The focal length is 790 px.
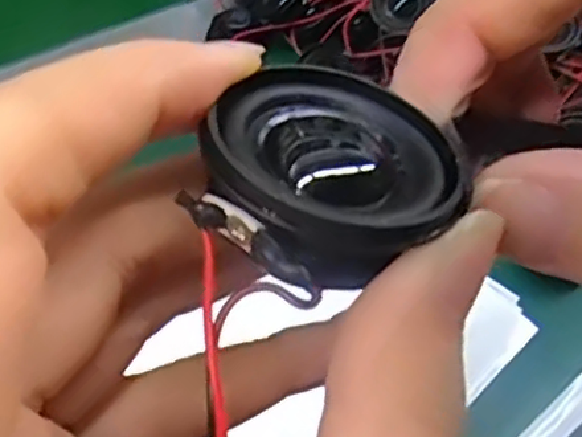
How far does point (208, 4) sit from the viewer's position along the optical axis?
1.399 feet

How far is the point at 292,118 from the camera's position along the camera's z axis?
0.318 feet

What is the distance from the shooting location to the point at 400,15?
37.9 cm

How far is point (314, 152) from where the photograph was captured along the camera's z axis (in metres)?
0.094

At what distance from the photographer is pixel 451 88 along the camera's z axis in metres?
0.102

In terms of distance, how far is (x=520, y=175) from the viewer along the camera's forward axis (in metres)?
0.092

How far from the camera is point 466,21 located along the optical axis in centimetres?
10.1

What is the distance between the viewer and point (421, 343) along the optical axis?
0.272 ft

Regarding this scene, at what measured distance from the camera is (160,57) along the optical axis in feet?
0.268
